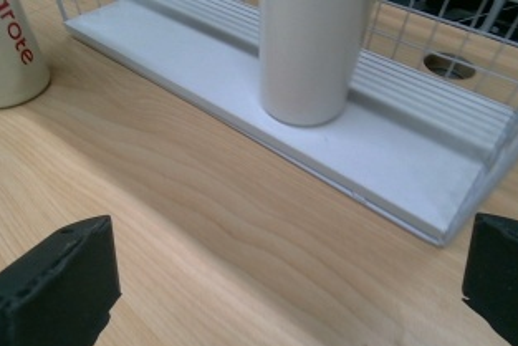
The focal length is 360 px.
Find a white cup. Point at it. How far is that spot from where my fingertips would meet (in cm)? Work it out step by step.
Where the fingertips would meet: at (285, 226), depth ~ 11.2 cm
White cup: at (313, 28), depth ~ 20.1 cm
Forward = object depth - fingertip depth = 20.1 - 11.2 = 8.9 cm
Right of the fingertips ~ 2.3 cm
Down from the fingertips ~ -10.4 cm
Distance = sqrt(forward**2 + right**2 + down**2) = sqrt(8.9**2 + 2.3**2 + (-10.4)**2) = 13.9 cm
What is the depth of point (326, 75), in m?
0.224
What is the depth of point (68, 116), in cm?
28.4
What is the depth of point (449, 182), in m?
0.226
